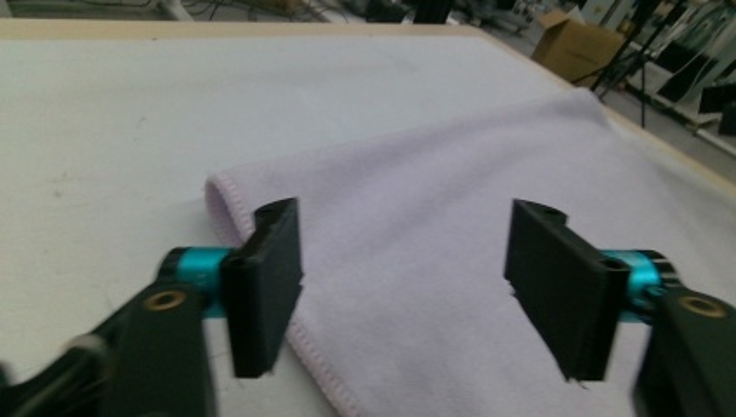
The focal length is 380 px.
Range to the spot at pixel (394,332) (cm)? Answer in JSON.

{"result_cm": 15.2}

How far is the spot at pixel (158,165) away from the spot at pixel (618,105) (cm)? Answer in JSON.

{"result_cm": 299.8}

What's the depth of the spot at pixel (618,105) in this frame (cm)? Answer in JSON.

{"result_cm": 250.1}

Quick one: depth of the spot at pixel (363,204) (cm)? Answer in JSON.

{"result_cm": 20.1}

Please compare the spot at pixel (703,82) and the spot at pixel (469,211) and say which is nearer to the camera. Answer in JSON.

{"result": "spot at pixel (469,211)"}

